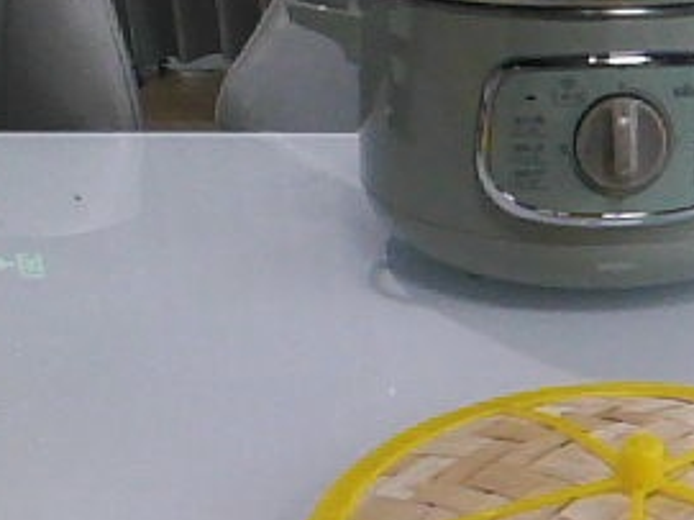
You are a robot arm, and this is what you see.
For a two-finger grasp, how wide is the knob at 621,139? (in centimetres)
4 centimetres
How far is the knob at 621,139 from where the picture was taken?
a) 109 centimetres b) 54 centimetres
b
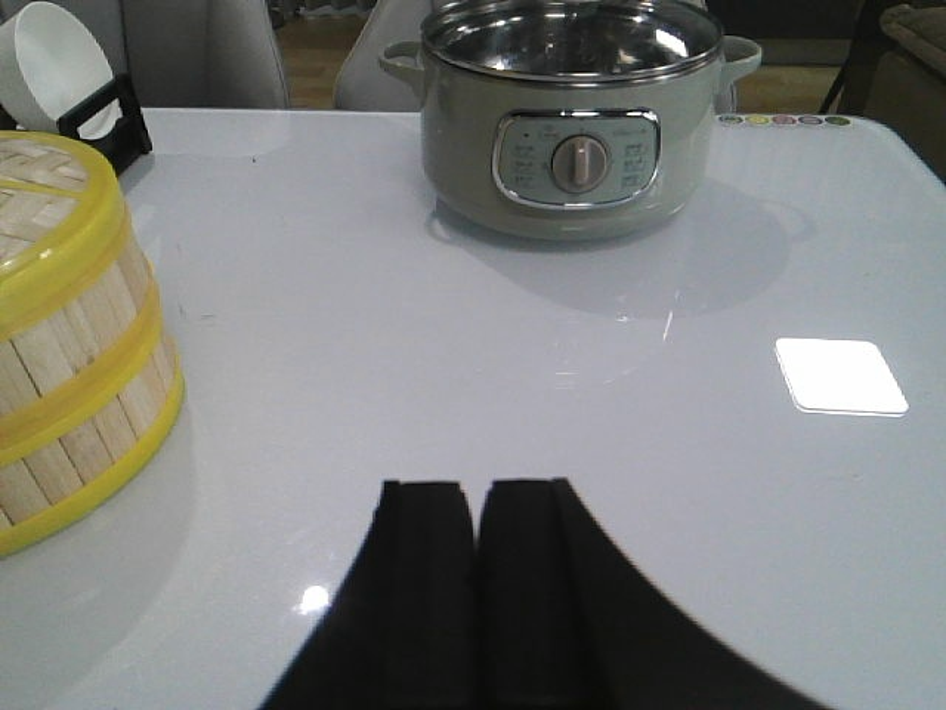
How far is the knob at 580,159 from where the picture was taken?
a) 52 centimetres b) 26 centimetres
a
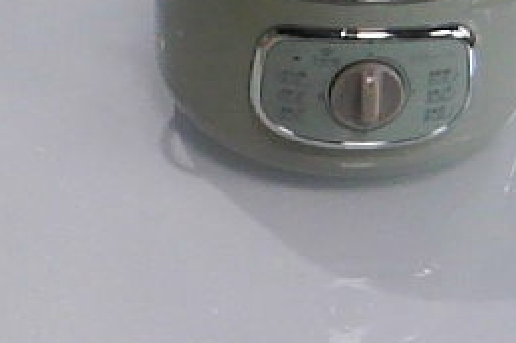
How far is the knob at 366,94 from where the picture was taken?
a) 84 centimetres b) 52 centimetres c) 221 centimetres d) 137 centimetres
b
